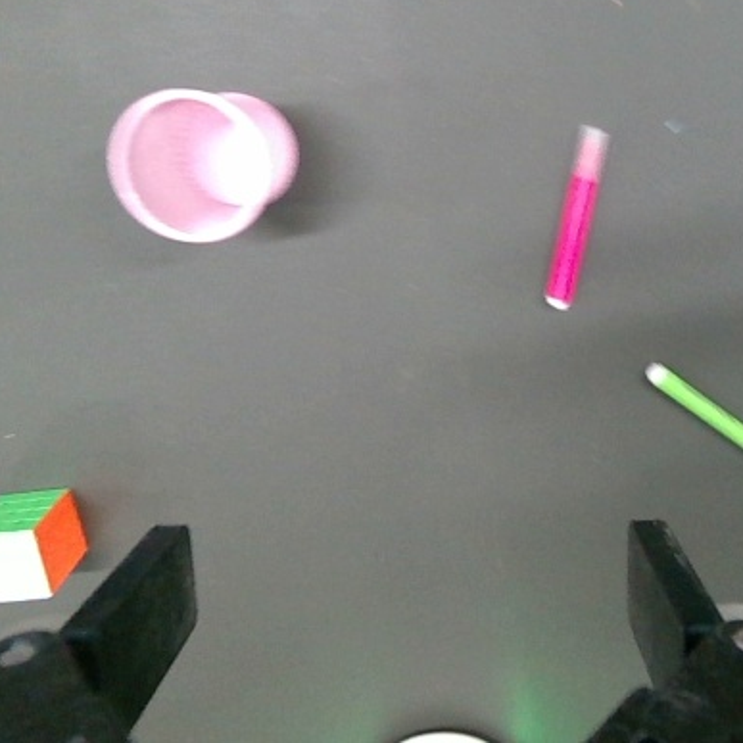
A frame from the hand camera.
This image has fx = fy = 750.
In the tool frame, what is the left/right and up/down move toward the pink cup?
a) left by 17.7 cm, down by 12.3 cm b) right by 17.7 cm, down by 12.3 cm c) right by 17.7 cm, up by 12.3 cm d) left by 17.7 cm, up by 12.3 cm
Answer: d
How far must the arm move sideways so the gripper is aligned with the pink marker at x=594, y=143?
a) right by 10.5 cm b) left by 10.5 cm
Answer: a
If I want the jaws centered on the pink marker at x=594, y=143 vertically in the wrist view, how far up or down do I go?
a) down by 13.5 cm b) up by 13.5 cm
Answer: b
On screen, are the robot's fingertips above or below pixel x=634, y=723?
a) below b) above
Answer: b
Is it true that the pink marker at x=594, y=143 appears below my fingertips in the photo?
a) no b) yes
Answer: a
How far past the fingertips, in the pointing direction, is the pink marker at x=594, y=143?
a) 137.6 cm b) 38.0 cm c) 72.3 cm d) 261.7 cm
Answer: b
